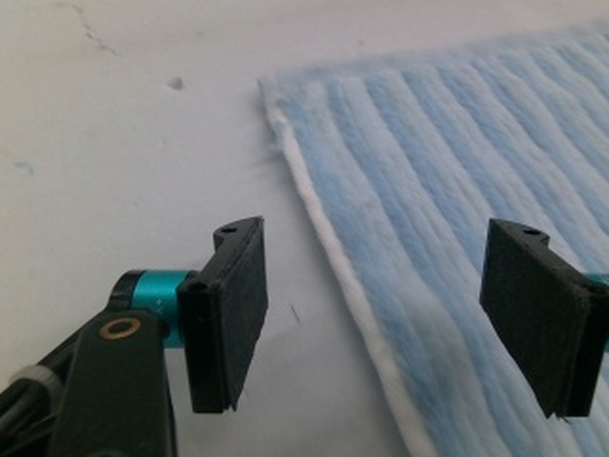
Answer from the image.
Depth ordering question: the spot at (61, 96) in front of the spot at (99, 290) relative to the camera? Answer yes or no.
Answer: No
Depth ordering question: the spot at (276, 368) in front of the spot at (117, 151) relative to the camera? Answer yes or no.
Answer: Yes
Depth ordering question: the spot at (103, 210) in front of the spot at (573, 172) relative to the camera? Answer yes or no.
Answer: Yes
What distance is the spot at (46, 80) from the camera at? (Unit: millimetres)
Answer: 158
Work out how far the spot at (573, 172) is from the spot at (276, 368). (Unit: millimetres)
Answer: 139
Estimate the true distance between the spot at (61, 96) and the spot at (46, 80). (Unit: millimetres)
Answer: 11
